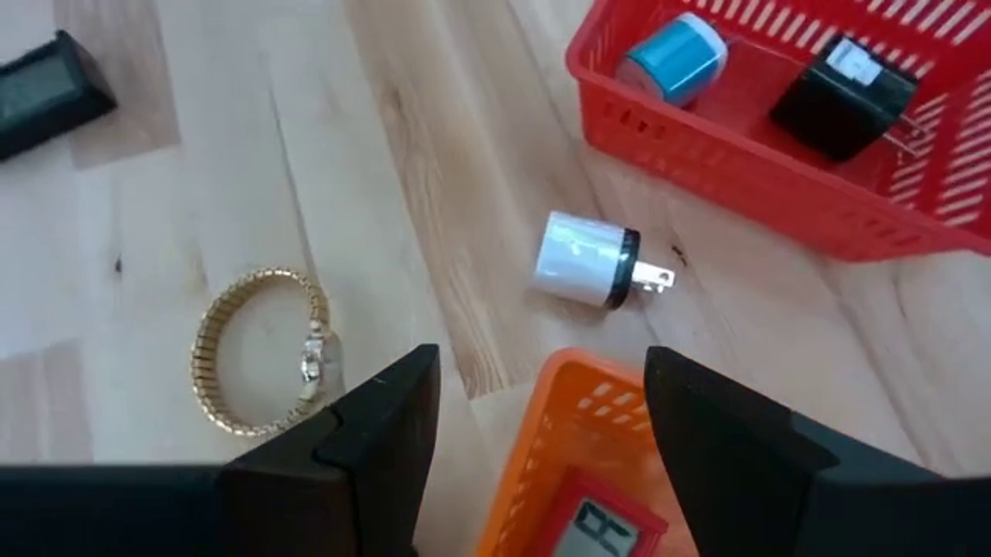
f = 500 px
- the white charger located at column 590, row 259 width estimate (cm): 3.0
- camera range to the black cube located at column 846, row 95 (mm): 193
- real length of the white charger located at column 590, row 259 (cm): 5.2
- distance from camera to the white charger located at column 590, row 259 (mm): 178
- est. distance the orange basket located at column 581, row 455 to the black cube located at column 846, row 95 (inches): 6.8
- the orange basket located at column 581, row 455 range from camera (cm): 18.6
